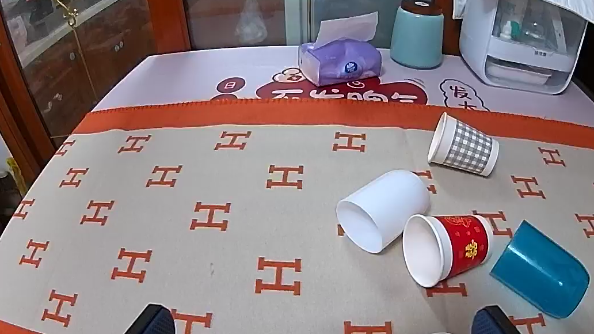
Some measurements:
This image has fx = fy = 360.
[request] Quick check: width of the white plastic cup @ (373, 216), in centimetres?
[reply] roughly 6.0 centimetres
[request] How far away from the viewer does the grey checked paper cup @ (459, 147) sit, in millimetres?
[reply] roughly 424 millimetres
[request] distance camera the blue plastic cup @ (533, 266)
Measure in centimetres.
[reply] roughly 30.3 centimetres
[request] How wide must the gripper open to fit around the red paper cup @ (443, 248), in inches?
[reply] roughly 2.3 inches
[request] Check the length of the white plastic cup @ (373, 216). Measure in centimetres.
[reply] roughly 10.0 centimetres
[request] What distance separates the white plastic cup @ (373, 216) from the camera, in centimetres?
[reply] roughly 33.8 centimetres
